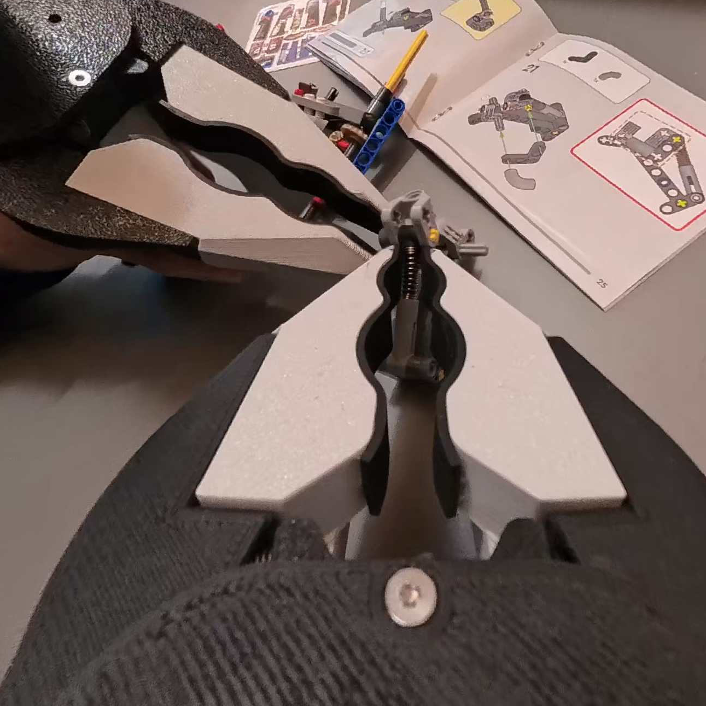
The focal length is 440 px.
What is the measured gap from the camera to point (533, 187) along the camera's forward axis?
0.177 meters

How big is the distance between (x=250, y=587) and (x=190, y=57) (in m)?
0.164

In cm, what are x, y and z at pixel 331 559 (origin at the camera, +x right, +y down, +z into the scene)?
(-0.2, 2.5, 6.2)

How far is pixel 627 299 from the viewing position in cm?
15.0

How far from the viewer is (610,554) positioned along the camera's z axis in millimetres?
57

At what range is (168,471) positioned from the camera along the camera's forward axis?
0.245 ft

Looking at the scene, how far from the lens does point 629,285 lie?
5.95 inches

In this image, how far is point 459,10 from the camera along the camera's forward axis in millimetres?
220

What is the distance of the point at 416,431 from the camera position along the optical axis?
0.165 m

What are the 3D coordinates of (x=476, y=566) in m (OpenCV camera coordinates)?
(0.015, 0.025, 0.055)

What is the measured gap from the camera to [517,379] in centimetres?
8.2

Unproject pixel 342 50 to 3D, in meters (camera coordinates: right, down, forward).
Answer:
(-0.006, -0.190, 0.252)

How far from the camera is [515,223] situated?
0.176 meters

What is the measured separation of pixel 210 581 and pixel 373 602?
0.062 feet
